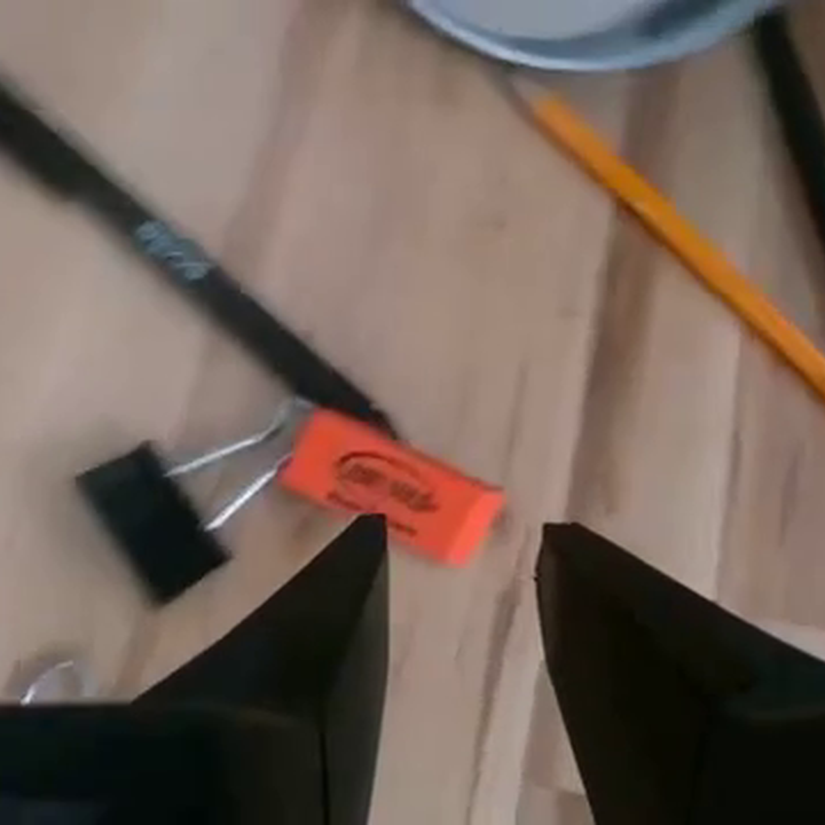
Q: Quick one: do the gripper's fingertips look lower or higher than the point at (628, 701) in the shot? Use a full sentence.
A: In the shot, the gripper's fingertips appear higher than the point at (628, 701).
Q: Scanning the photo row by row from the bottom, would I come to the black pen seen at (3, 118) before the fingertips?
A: No.
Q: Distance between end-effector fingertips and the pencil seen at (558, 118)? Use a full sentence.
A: The Euclidean distance from the gripper fingertips to the pencil seen at (558, 118) is 0.144 m.
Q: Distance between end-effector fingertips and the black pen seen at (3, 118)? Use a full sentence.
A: The Euclidean distance from the gripper fingertips to the black pen seen at (3, 118) is 0.154 m.
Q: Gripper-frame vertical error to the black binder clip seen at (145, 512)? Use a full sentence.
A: The up/down move of the end effector in its own frame that lines it up with the black binder clip seen at (145, 512) is 0.020 m down.
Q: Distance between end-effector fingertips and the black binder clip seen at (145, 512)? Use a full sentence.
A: The Euclidean distance from the gripper fingertips to the black binder clip seen at (145, 512) is 0.083 m.
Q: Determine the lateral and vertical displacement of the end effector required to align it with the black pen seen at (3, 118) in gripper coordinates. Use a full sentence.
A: In the gripper's frame, pointing the fingers straight at the black pen seen at (3, 118) calls for a shift of 0.106 m left and 0.060 m up.
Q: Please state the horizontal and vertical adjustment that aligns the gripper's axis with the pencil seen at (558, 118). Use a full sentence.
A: To line the gripper up with the pencil seen at (558, 118) in its own frame, it should move 0.033 m right and 0.060 m up.
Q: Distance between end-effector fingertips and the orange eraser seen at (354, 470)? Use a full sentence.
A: The Euclidean distance from the gripper fingertips to the orange eraser seen at (354, 470) is 0.068 m.
